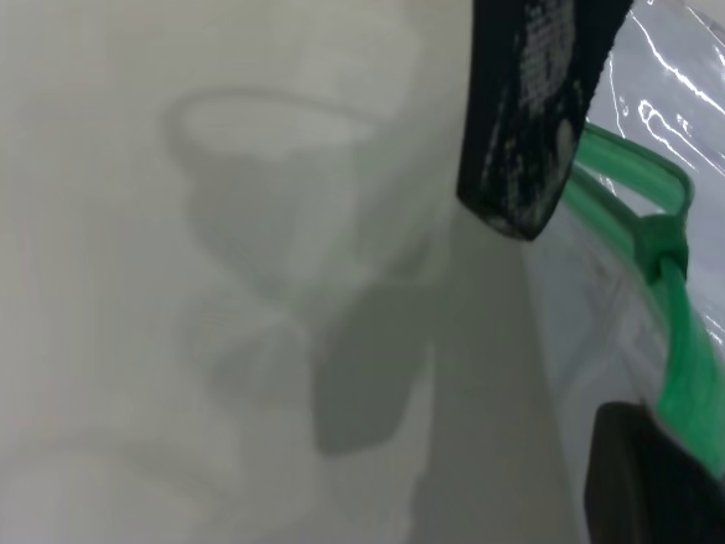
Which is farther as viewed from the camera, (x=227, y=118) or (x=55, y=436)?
(x=227, y=118)

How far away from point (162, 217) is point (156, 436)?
64 millimetres

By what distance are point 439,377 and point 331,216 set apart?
0.061 meters

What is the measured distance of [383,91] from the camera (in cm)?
26.4

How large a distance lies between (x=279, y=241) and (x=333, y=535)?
0.284 feet

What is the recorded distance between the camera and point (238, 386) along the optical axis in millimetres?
193

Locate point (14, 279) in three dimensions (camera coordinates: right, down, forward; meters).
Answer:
(-0.090, 0.002, 0.198)

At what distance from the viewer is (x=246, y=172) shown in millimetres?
232

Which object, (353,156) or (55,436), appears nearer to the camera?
(55,436)

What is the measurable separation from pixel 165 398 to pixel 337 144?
103mm

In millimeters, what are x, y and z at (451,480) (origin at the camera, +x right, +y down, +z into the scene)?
(22, 52, 188)

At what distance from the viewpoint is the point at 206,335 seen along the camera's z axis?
199 mm

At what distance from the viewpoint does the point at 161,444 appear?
0.180 metres

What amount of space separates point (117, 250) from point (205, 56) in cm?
8.4

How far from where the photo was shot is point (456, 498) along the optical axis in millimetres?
186

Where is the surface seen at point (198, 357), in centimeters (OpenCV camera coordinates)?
(-4.2, 2.2, 19.5)

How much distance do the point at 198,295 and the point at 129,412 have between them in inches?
1.44

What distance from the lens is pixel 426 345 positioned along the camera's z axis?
209 mm

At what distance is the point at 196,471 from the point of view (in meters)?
0.177

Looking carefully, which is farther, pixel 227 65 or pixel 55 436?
pixel 227 65

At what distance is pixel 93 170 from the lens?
0.220 metres
